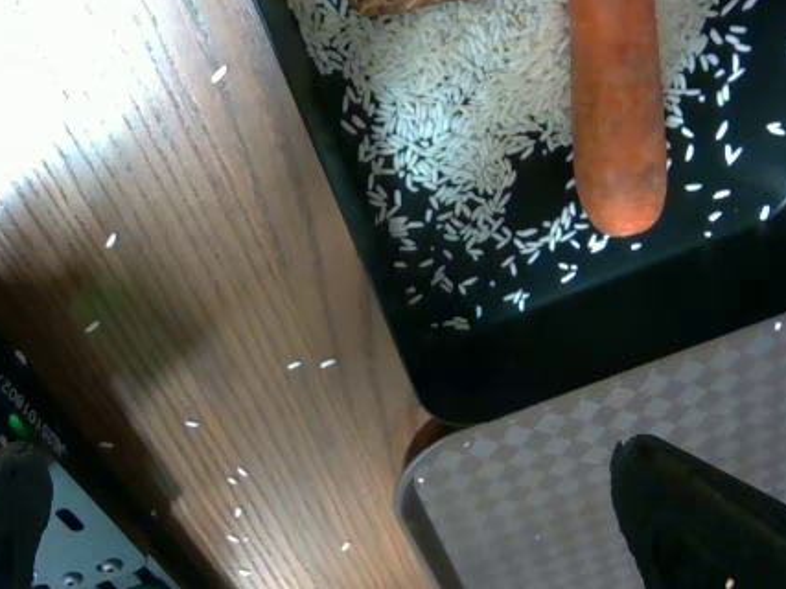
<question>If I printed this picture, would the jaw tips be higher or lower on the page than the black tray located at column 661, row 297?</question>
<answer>lower</answer>
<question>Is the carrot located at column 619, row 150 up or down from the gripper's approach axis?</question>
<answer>up</answer>
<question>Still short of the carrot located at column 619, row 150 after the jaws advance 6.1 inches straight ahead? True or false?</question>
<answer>false</answer>
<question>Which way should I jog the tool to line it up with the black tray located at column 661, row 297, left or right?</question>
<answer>right</answer>
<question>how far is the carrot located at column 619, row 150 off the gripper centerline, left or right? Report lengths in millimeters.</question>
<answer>right by 92 millimeters</answer>
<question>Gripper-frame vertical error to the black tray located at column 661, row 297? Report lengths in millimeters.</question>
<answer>down by 49 millimeters</answer>
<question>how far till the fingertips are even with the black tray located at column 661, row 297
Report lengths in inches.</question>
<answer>5.6 inches</answer>
